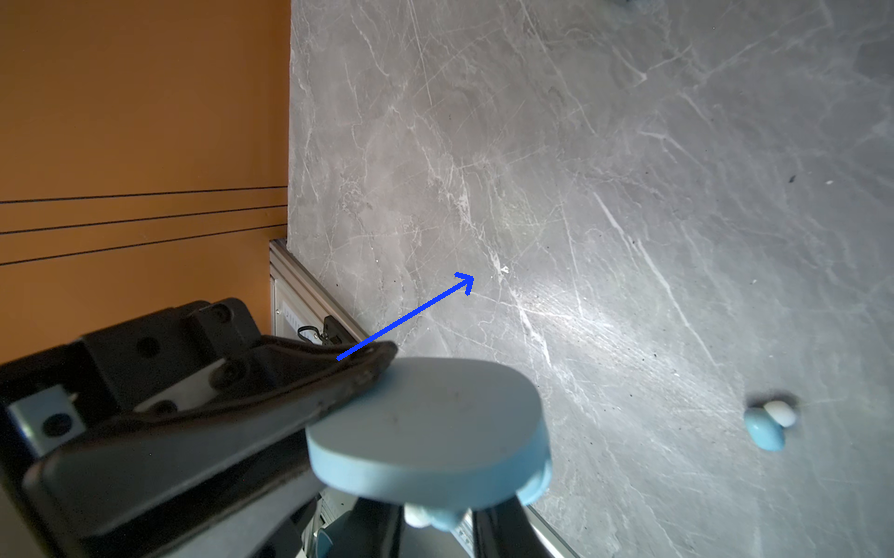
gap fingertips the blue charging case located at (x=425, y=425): 1.3 inches
